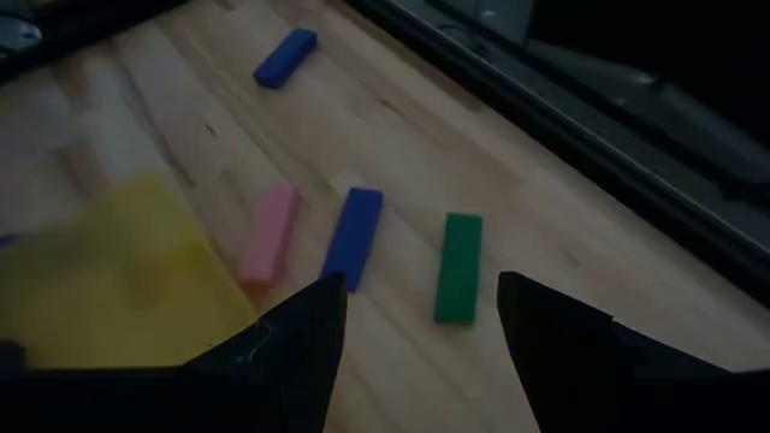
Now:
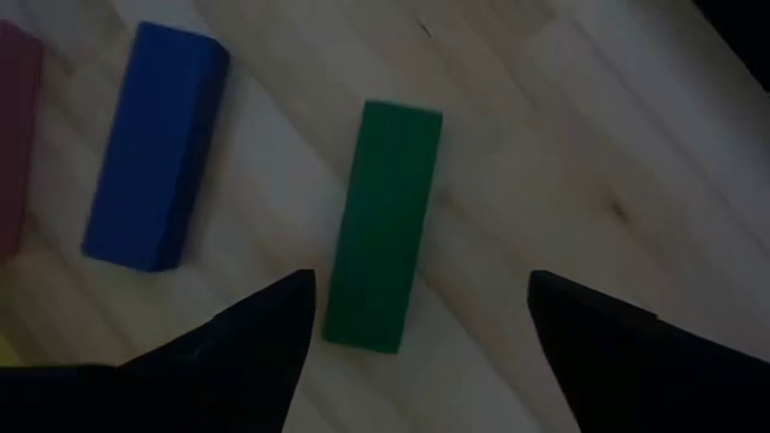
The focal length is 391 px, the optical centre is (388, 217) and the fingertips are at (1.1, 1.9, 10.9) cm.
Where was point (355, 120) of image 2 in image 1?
[440, 222]
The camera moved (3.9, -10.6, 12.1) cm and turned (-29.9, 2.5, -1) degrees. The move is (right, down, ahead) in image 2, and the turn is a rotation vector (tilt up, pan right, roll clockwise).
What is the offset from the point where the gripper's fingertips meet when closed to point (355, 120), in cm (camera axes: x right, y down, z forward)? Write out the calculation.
Same point in image 1: (440, 222)
Lens distortion: small
With the camera's turn undone = (440, 222) rotated by (29.9, -2.5, 1) degrees = (430, 0)
Disparity in y = 0 − 120 = -120 px
Pixels from centre = 0 − 217 = -217 px
Depth = (focal length × move down − pixels from centre × move ahead) ÷ disparity = (391 × (-10.6) − (-217) × 12.1) ÷ (-120) = (-4144.6 − (-2625.7)) ÷ (-120) = -1518.9 ÷ (-120) = 12.7 cm
Right of the camera = (x − centre x) × depth ÷ focal length = (355 − 388) × 12.7 ÷ 391 = -1.1 cm
Down from the camera = (y − centre y) × depth ÷ focal length = (120 − 217) × 12.7 ÷ 391 = -3.2 cm
From the fingertips = (right, down, depth) − fingertips = (-1.1, -3.2, 12.7) − (1.1, 1.9, 10.9) = (-2.2, -5.1, 1.8) cm
Between the fingers? no
